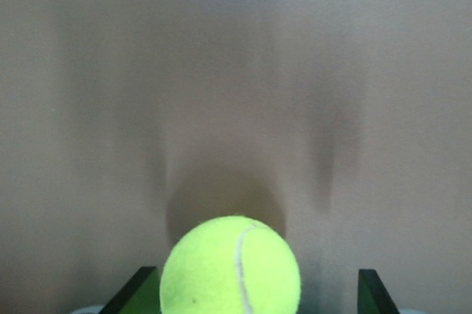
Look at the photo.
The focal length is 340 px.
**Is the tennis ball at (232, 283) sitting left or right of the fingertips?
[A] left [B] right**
A

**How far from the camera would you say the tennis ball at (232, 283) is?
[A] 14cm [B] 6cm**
A

